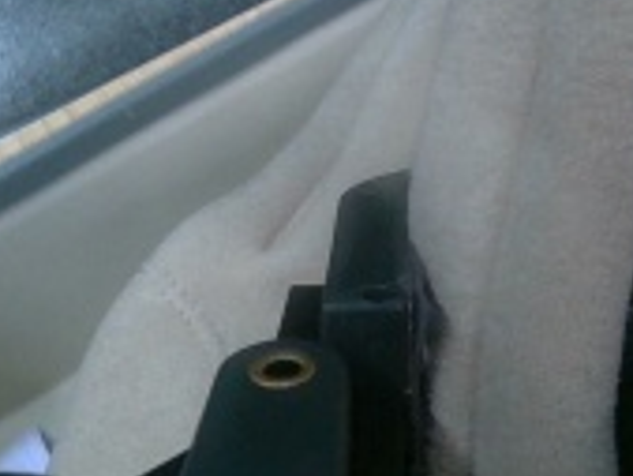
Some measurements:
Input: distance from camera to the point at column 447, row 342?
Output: 0.09 metres
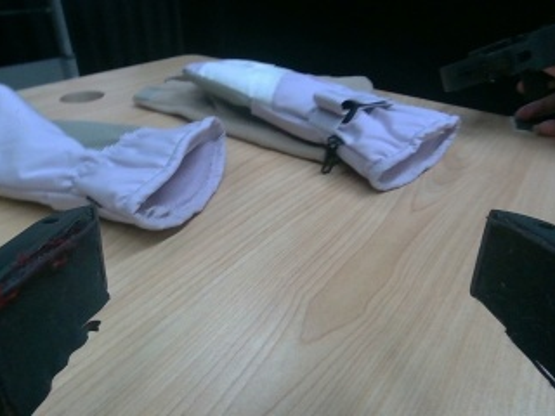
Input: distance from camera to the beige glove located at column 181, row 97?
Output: 0.39 metres
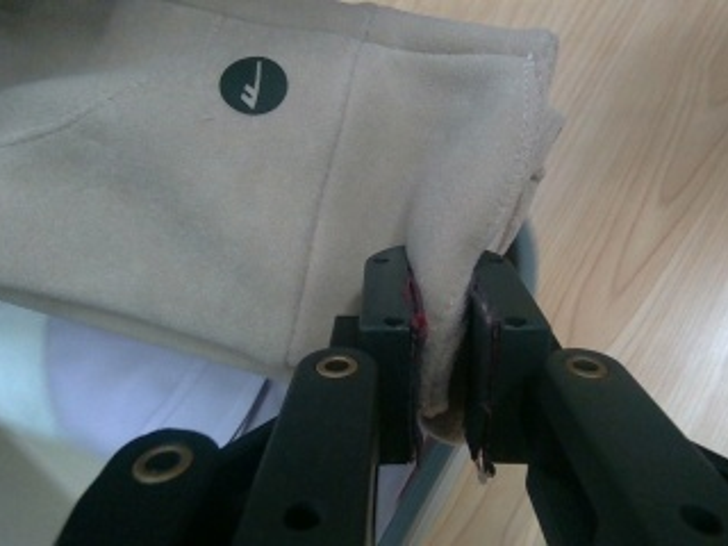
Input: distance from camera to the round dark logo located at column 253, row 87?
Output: 0.14 metres
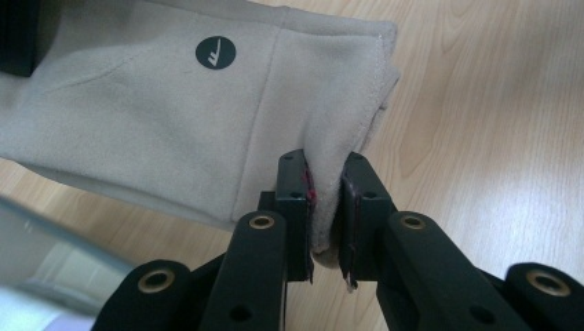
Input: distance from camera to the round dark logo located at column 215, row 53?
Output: 0.14 metres
